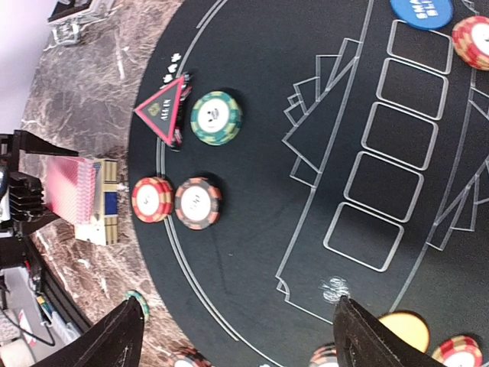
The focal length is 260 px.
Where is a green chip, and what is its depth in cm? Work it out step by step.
Pixel: (216, 112)
Edge pixels: (195, 134), (236, 103)
Apparent span = sqrt((236 - 195)^2 + (134 - 103)^2) = 51 px
Physical span: about 4.0 cm
Depth = focal length * physical span / apparent span = 260 * 4.0 / 51 = 20.4 cm
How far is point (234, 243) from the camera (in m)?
0.196
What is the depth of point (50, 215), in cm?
23.8
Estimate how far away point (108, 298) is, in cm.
27.2
